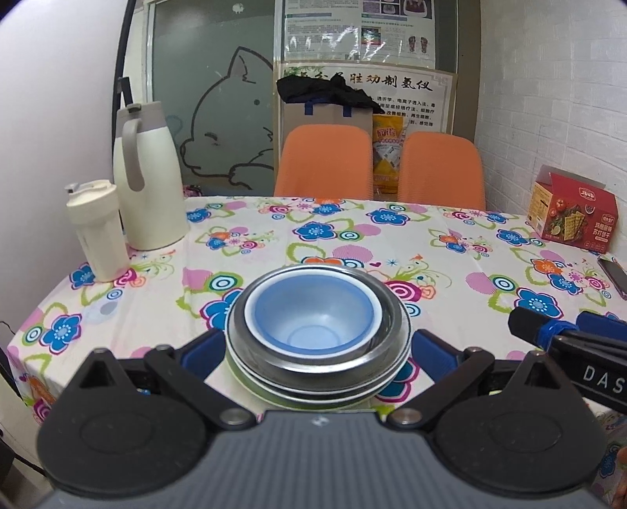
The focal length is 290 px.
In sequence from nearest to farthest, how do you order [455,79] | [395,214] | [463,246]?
[463,246] → [395,214] → [455,79]

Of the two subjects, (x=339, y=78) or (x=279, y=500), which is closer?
(x=279, y=500)

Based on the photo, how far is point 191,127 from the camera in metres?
1.489

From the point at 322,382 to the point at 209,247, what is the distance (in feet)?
1.154

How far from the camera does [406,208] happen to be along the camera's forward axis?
645 millimetres

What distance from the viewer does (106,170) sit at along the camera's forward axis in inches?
23.51

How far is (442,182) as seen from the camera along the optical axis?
1040 mm

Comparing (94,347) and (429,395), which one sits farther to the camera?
(94,347)

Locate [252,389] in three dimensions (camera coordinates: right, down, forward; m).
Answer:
(-0.058, 0.104, 0.215)

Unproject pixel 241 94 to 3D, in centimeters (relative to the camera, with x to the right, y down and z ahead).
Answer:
(-45.9, -92.1, 138.5)

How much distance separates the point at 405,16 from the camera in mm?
1055

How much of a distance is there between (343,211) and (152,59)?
1.714 metres

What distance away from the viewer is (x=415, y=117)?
1.349 meters

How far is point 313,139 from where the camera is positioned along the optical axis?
103.1cm

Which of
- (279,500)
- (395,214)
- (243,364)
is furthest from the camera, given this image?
(395,214)

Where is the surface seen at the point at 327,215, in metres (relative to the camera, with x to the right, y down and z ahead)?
(0.006, -0.091, 0.592)

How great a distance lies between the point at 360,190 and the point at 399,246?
0.588 m

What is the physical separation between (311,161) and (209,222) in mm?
596

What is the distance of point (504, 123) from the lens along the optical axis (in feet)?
3.326

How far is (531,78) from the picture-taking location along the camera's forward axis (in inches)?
28.88

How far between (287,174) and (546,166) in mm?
868

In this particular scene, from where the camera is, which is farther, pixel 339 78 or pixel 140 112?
pixel 339 78

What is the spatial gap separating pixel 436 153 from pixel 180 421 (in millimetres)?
1172
